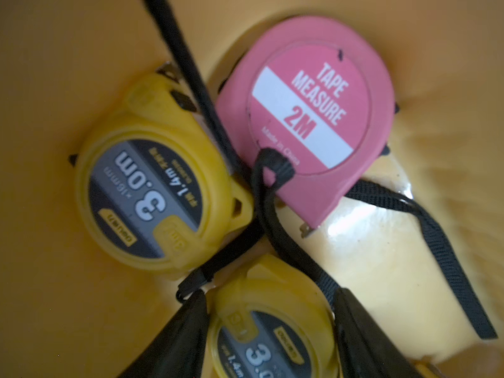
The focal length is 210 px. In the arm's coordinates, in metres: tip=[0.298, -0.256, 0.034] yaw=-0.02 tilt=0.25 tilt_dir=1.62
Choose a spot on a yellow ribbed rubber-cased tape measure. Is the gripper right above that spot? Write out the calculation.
Yellow ribbed rubber-cased tape measure: pixel (161, 200)
Where the gripper would land: (268, 302)
Gap right in the picture ~ -0.037 m
Gap up in the picture ~ 0.049 m
Picture right, in the arm's axes = (cos(yaw), sin(yaw)) = (cos(-0.02), sin(-0.02)) = (1.000, -0.020)
Picture up, in the arm's axes = (-sin(yaw), cos(yaw)) = (0.020, 1.000)
Move = gap right * picture right + gap up * picture up = -0.037 * (1.000, -0.020) + 0.049 * (0.020, 1.000) = (-0.036, 0.050) m
New position = tip + move = (0.298, -0.256) + (-0.036, 0.050) = (0.262, -0.206) m
Length of the move = sqrt((-0.036)**2 + 0.050**2) = 0.062 m
Lined up (within 0.02 m)? 0.062 >= 0.02, so no
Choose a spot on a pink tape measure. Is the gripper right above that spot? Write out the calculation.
Pink tape measure: pixel (306, 100)
Where the gripper would land: (268, 302)
Gap right in the picture ~ 0.012 m
Gap up in the picture ~ 0.080 m
Picture right, in the arm's axes = (cos(yaw), sin(yaw)) = (cos(-0.02), sin(-0.02)) = (1.000, -0.020)
Picture up, in the arm's axes = (-sin(yaw), cos(yaw)) = (0.020, 1.000)
Move = gap right * picture right + gap up * picture up = 0.012 * (1.000, -0.020) + 0.080 * (0.020, 1.000) = (0.014, 0.080) m
New position = tip + move = (0.298, -0.256) + (0.014, 0.080) = (0.312, -0.176) m
Length of the move = sqrt(0.014**2 + 0.080**2) = 0.081 m
Lined up (within 0.02 m)? 0.081 >= 0.02, so no
